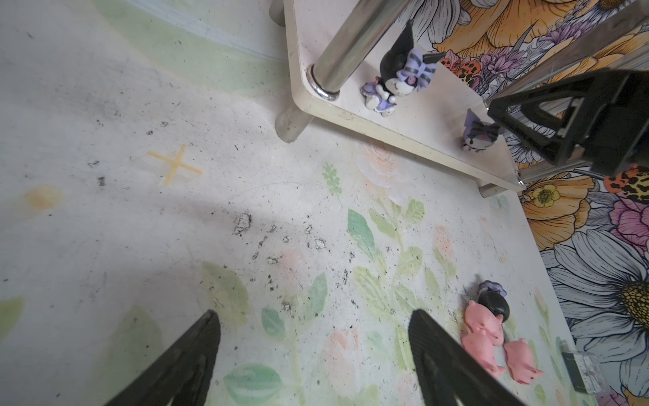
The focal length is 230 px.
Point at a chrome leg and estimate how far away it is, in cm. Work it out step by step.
Position in the image: (294, 120)
Endpoints: (280, 114), (302, 131)
Size in the image = √((302 - 280)² + (131 - 114)²) = 28 px
True size ≈ 2.4 cm
Depth = focal length · true size / size in the image = 230 · 2.4 / 28 = 19.7 cm
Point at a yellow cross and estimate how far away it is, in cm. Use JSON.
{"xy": [174, 161], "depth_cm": 15.8}
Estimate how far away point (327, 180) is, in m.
0.235
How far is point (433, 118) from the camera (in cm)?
28.2
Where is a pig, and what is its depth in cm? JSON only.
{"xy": [521, 365], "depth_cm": 29.6}
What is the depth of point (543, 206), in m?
0.653
